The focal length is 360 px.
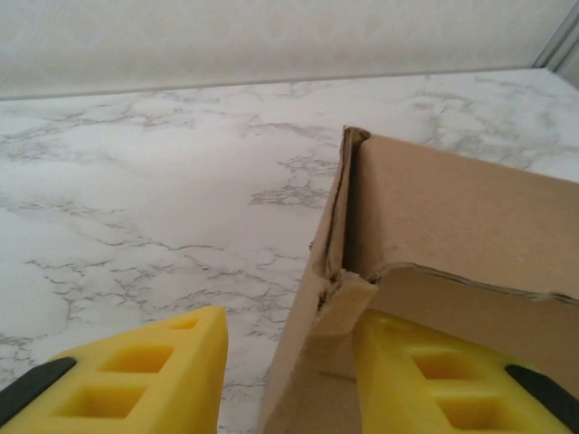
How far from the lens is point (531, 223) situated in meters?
0.080

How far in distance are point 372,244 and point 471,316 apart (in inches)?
0.99

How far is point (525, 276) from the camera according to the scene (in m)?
0.067

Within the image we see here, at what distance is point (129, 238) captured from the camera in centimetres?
24.6

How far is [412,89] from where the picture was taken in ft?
1.476

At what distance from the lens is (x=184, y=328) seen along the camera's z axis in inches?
3.09

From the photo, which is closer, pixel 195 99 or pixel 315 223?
pixel 315 223

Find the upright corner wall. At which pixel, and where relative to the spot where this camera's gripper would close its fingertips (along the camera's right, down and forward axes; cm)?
(452,208), offset (3.6, -3.1, -1.7)

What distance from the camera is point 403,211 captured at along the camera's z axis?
0.075m

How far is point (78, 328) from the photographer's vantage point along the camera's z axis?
20.2 centimetres

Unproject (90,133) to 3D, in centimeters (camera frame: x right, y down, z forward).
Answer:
(-17.2, -7.2, 30.7)

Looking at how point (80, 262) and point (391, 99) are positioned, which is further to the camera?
point (391, 99)

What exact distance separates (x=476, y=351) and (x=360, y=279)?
0.027 metres

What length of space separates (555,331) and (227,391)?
167 mm

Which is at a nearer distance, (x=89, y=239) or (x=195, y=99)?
(x=89, y=239)

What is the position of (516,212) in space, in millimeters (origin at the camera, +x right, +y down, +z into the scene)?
(53, -1, 82)

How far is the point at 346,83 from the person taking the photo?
0.433 m

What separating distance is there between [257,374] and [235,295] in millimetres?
52
